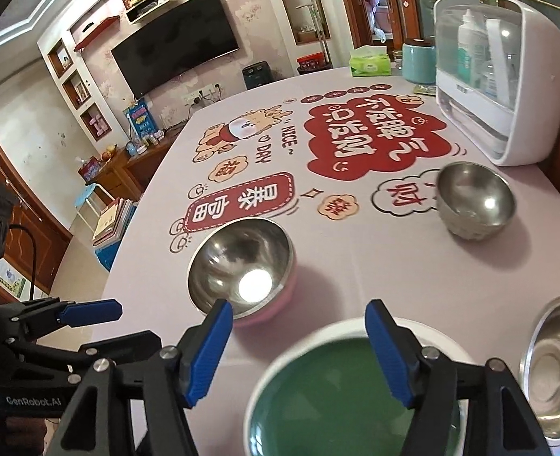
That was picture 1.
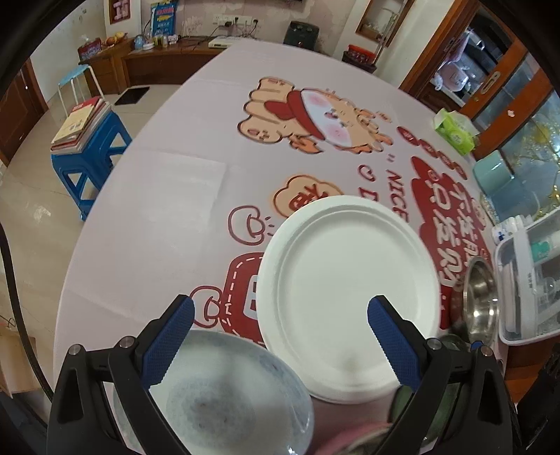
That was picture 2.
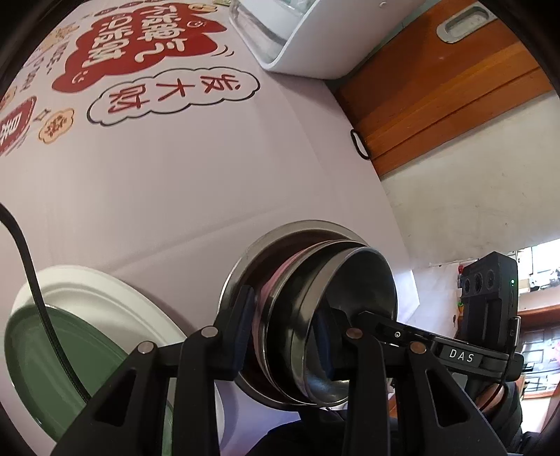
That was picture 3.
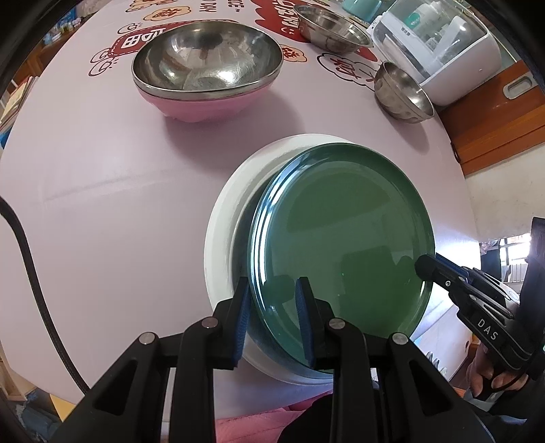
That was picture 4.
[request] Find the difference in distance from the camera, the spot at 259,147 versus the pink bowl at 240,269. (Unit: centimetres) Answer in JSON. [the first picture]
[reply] {"estimate_cm": 24.4}
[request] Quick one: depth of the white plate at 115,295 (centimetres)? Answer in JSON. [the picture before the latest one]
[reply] {"estimate_cm": 11.9}
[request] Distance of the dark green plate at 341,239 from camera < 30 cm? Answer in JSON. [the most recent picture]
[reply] {"estimate": true}
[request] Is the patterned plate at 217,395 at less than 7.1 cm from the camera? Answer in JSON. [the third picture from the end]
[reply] {"estimate": false}
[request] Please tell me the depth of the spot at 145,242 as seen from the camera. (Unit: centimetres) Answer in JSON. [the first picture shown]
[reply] {"estimate_cm": 44.0}
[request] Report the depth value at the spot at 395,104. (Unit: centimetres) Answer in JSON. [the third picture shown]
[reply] {"estimate_cm": 23.3}
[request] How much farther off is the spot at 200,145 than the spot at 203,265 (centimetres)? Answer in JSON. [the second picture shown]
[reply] {"estimate_cm": 5.1}
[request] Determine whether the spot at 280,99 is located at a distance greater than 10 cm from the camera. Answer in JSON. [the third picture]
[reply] {"estimate": true}
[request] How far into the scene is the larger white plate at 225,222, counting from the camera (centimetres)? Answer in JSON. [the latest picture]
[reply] {"estimate_cm": 13.9}
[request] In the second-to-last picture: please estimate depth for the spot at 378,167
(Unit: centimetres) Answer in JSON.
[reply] {"estimate_cm": 29.4}
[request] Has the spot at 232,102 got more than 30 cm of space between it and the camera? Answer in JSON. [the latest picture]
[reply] {"estimate": false}
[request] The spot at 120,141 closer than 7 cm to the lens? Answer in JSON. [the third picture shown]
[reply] {"estimate": false}
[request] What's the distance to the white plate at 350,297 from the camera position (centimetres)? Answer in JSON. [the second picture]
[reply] {"estimate_cm": 21.4}
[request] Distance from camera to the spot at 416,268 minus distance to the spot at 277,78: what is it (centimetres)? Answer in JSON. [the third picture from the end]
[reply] {"estimate_cm": -10.6}
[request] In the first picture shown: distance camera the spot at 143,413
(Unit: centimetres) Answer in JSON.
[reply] {"estimate_cm": 22.0}
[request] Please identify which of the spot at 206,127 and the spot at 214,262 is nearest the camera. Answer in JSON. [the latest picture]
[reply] {"estimate": "spot at 214,262"}
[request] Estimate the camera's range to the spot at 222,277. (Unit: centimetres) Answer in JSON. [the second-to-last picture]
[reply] {"estimate_cm": 17.5}
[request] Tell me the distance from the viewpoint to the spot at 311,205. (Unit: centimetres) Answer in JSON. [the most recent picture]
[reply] {"estimate_cm": 14.7}
